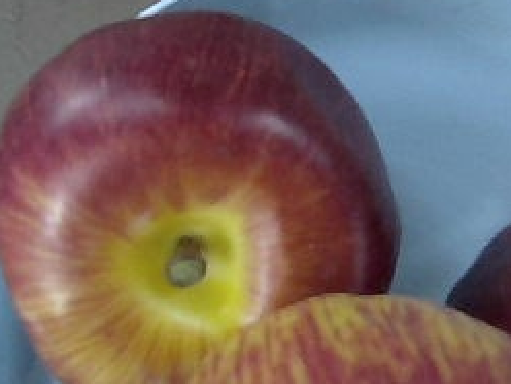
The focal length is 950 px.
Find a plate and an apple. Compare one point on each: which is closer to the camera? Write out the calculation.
Plate: at (509, 102), depth: about 21.9 cm
Apple: at (190, 180), depth: about 15.7 cm
Compare the depths: 15.7 < 21.9
Answer: apple
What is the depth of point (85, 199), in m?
0.158
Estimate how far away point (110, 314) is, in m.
0.160
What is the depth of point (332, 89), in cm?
17.3
